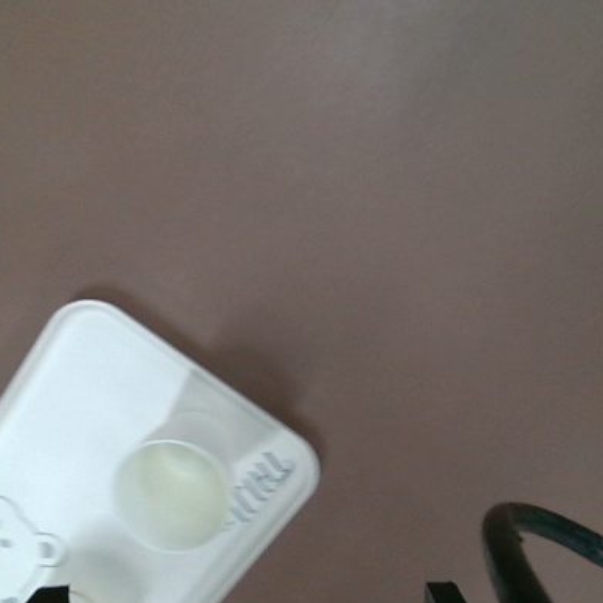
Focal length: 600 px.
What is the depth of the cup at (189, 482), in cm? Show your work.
Physical size ≈ 7.3 cm
Edge pixels: (117, 482), (230, 482)
Size in pixels = 230 − 117 = 113 px
Depth = focal length × physical size ÷ size in pixels = 600 × 7.3 ÷ 113 = 38.8 cm
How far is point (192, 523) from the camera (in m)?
0.383
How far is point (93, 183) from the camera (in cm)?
39.4
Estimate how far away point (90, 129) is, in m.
0.385
